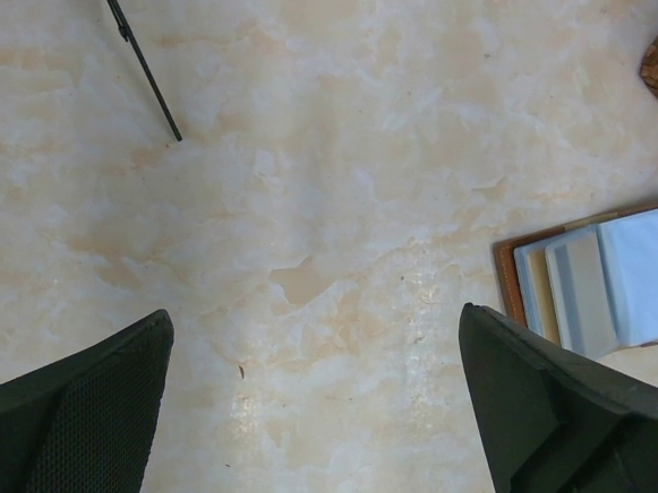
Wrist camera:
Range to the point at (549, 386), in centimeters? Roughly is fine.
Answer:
9
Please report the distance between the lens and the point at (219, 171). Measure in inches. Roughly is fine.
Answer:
12
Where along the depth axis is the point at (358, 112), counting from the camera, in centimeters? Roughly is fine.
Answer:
32
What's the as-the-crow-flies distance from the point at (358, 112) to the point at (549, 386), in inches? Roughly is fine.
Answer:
10
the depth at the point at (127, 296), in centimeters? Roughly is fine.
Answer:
30
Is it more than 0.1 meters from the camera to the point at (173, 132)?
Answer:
Yep
